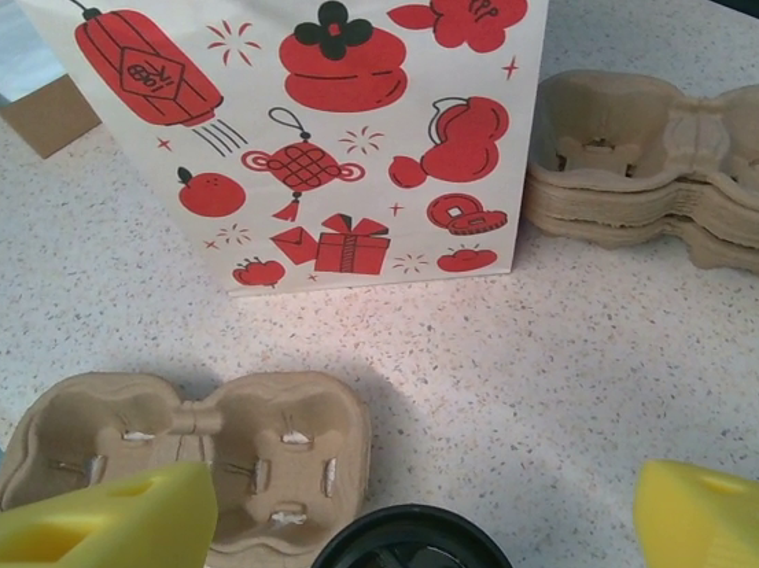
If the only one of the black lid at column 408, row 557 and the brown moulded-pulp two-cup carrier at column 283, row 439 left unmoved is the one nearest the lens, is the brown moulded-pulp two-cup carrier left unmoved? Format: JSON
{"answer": "no"}
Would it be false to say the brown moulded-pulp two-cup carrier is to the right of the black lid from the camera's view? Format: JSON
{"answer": "yes"}
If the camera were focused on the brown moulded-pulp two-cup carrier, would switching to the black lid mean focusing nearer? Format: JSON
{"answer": "yes"}
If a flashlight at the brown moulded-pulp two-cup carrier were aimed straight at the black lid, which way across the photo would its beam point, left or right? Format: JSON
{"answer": "right"}
